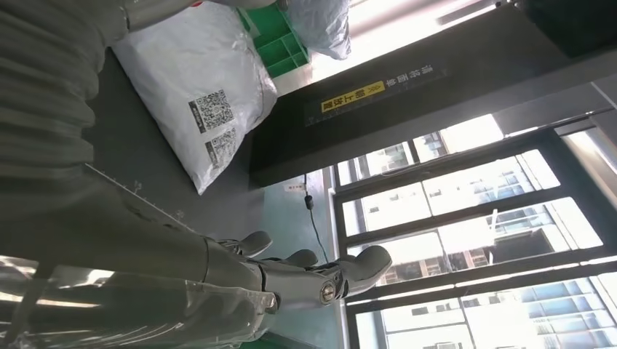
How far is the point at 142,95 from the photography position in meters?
0.285

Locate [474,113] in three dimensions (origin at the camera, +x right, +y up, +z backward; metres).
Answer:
(0.183, 0.066, -0.356)

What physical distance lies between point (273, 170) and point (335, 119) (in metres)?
0.103

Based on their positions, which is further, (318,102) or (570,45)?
(318,102)

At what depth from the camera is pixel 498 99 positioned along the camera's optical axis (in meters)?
0.344

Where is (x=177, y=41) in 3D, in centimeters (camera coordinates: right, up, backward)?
(-11.4, 11.6, -28.3)

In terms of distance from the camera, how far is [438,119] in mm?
362

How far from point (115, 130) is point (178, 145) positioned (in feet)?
0.182

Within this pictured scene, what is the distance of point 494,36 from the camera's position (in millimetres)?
365

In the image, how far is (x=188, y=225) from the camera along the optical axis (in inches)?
12.00

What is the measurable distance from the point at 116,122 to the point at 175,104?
5.0 centimetres

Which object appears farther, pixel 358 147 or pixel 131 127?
pixel 358 147

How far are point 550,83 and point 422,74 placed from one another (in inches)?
5.03

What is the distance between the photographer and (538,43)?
33.6 centimetres

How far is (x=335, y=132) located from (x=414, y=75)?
0.381 ft

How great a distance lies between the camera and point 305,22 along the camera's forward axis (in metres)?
0.484

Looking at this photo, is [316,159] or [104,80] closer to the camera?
[104,80]

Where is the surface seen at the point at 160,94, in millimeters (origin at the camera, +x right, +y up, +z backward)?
(-128, 69, -280)

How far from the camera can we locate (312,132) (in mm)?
416

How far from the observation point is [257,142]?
45.4cm
